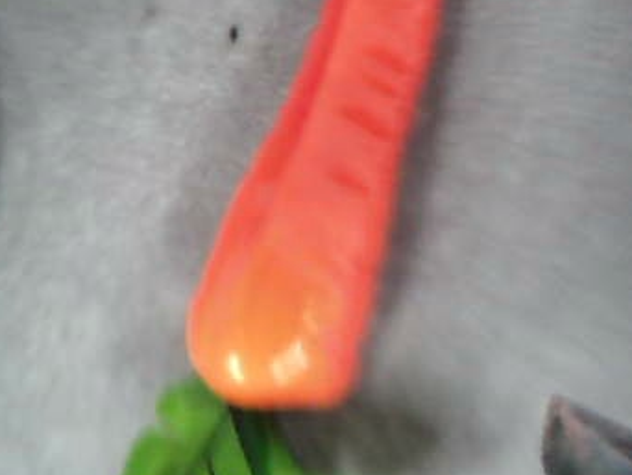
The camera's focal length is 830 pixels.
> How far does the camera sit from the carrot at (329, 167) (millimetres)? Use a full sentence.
The z-distance from the camera to the carrot at (329, 167) is 191 mm.
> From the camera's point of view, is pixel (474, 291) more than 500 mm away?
No
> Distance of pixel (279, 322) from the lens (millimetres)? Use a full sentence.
The camera is separated from pixel (279, 322) by 184 mm.
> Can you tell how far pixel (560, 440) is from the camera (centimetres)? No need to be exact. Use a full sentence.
In camera coordinates, pixel (560, 440) has a depth of 13 cm.
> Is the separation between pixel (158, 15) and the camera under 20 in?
Yes
